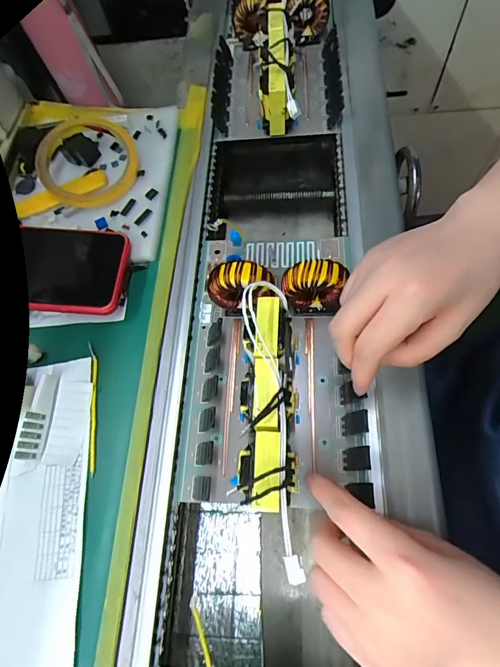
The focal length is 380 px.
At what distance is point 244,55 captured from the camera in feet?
1.49

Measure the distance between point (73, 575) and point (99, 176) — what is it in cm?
33.6

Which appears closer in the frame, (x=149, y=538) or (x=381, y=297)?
(x=381, y=297)

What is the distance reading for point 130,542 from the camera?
0.25 meters

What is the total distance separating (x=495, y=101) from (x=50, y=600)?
35.94 inches

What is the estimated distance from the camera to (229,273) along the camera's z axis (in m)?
0.28

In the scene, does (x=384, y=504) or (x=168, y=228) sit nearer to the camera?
(x=384, y=504)

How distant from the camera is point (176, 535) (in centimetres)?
26.8

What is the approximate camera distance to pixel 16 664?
9.28 inches

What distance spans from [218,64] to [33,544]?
48.5 centimetres

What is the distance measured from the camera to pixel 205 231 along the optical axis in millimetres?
365

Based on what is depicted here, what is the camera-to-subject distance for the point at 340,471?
0.881ft

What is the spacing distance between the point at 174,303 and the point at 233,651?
0.29 meters

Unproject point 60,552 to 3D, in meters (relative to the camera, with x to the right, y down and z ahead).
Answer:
(-0.127, 0.147, 0.256)

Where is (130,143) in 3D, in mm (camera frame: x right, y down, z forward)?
(-117, -185, 371)

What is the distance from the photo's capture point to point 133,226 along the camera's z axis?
344 mm

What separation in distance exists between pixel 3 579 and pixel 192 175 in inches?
14.35

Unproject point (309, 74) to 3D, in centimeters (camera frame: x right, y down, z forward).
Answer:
(6.6, -28.8, 42.4)

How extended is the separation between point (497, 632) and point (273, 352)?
0.17 meters

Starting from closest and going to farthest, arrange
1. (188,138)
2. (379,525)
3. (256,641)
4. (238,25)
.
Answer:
1. (379,525)
2. (256,641)
3. (188,138)
4. (238,25)

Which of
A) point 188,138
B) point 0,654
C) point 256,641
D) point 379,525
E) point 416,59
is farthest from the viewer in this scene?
point 416,59

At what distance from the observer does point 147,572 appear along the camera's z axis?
250 millimetres

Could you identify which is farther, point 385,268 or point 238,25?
point 238,25
